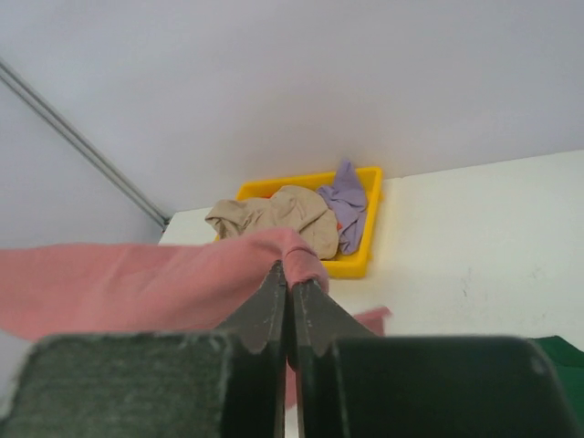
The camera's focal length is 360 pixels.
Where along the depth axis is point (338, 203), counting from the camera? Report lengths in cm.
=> Approx. 77.0 centimeters.
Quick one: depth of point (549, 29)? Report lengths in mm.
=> Approx. 502 millimeters.
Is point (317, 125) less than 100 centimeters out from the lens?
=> Yes.
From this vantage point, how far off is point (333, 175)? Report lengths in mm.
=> Approx. 806 millimeters.
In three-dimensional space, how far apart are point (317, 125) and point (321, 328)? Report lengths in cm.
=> Approx. 69.4 centimeters.
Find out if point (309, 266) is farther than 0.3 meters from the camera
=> No.
